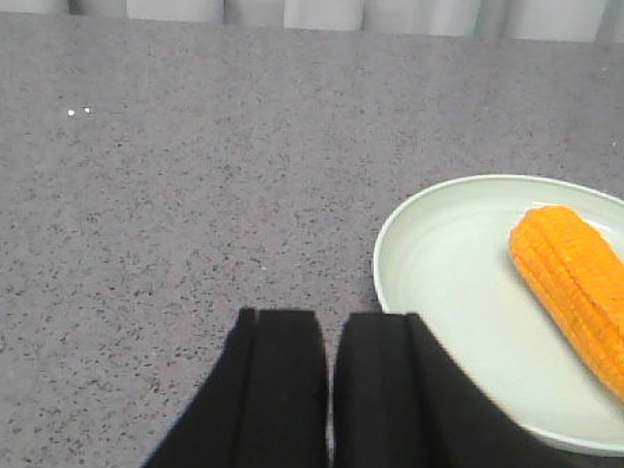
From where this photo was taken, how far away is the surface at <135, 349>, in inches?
13.6

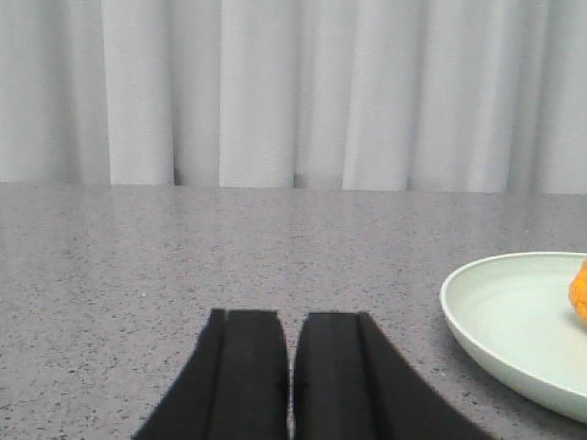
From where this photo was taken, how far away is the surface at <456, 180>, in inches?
28.5

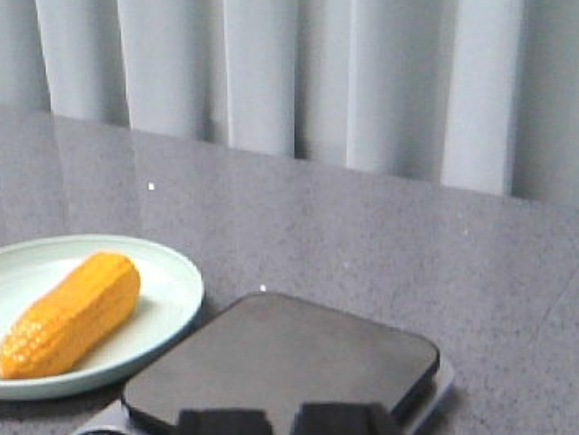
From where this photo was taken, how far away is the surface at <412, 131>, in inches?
32.9

